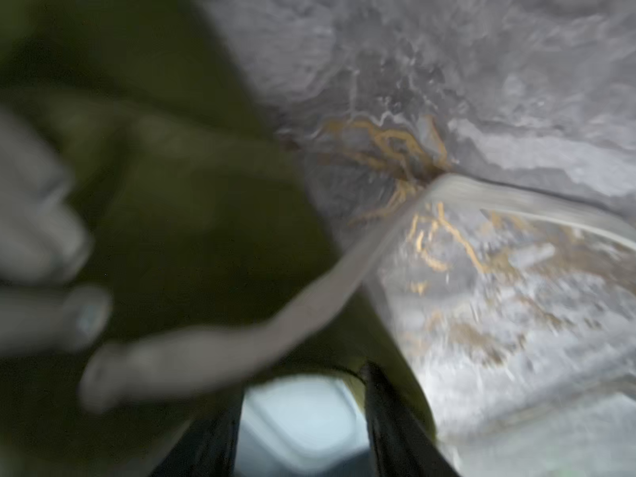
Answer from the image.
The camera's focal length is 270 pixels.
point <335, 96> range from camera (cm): 9
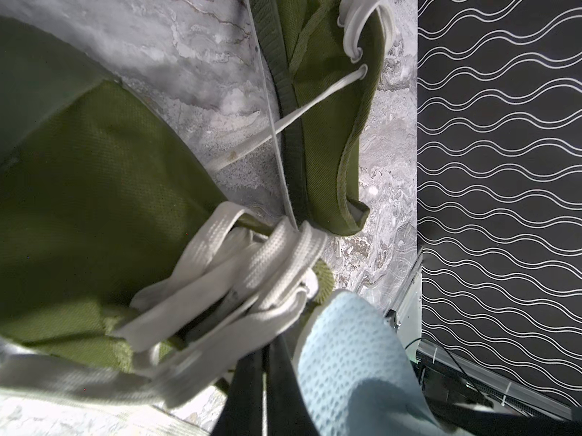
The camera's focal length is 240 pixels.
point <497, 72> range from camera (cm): 43
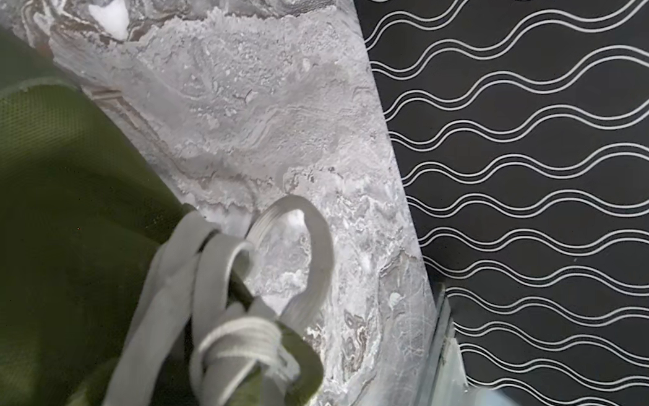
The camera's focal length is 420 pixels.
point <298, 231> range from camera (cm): 30
